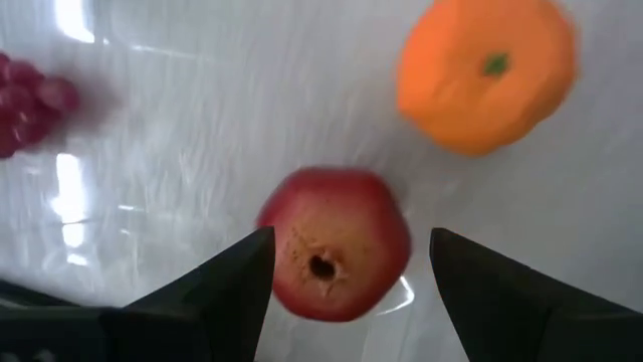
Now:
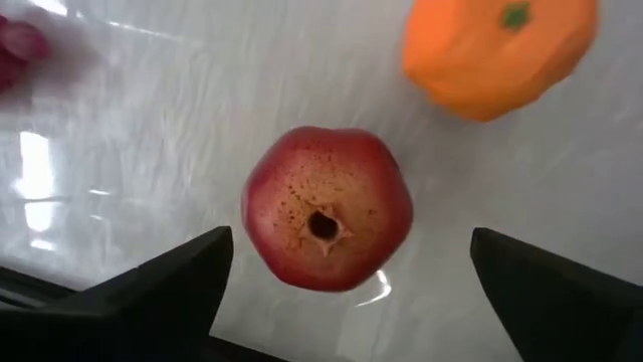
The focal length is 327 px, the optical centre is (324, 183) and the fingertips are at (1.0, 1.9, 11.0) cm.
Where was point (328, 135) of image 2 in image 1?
[327, 179]
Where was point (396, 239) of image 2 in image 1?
[394, 273]
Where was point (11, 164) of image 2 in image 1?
[48, 197]
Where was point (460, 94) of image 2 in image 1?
[448, 135]
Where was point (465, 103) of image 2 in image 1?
[454, 143]
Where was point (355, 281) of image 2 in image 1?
[358, 312]
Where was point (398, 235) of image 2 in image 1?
[396, 269]
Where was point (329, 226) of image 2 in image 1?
[328, 268]
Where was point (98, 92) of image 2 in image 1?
[123, 131]
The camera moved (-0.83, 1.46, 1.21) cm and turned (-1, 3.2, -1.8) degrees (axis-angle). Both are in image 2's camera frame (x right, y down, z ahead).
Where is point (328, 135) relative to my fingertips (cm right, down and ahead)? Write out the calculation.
In image 1: (327, 179)
Lens distortion: small
Corrected for the turn = (327, 179) rotated by (1, -3.2, 1.8) degrees = (309, 173)
Parallax in y = 173 − 135 = 38 px
Pixels from centre = 173 − 183 = -10 px
Depth = (focal length × move down − pixels from centre × move ahead) ÷ parallax = (327 × 1.46 − (-10) × 1.21) ÷ 38 = (477.42 − (-12.1)) ÷ 38 = 489.52 ÷ 38 = 12.9 cm
Right of the camera = (x − centre x) × depth ÷ focal length = (328 − 324) × 12.9 ÷ 327 = 0.2 cm
Down from the camera = (y − centre y) × depth ÷ focal length = (135 − 183) × 12.9 ÷ 327 = -1.9 cm
From the fingertips = (right, down, depth) − fingertips = (0.2, -1.9, 12.9) − (1.0, 1.9, 11.0) = (-0.8, -3.8, 1.9) cm
Between the fingers? no
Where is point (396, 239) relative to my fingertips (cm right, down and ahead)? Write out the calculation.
In image 1: (394, 273)
Lens distortion: small
Corrected for the turn = (394, 273) rotated by (1, -3.2, 1.8) degrees = (372, 268)
Parallax in y = 268 − 239 = 29 px
Pixels from centre = 268 − 183 = 85 px
Depth = (focal length × move down − pixels from centre × move ahead) ÷ parallax = (327 × 1.46 − 85 × 1.21) ÷ 29 = (477.42 − 102.85) ÷ 29 = 374.57 ÷ 29 = 12.9 cm
Right of the camera = (x − centre x) × depth ÷ focal length = (396 − 324) × 12.9 ÷ 327 = 2.8 cm
Down from the camera = (y − centre y) × depth ÷ focal length = (239 − 183) × 12.9 ÷ 327 = 2.2 cm
From the fingertips = (right, down, depth) − fingertips = (2.8, 2.2, 12.9) − (1.0, 1.9, 11.0) = (1.8, 0.3, 1.9) cm
Between the fingers? no
